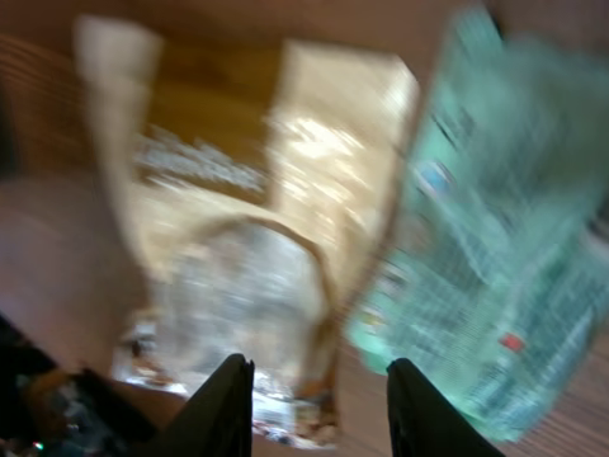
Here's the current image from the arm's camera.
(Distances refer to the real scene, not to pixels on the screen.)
Measured point to point, pixel (90, 207) and pixel (308, 353) are 21.3cm apart.
distance from pixel (197, 292) to pixel (338, 260) is roughly 7.4cm
Pixel (442, 90) is at a depth of 11.3cm.
Between pixel (382, 246) and pixel (308, 353), the more distant from the lens is pixel (308, 353).
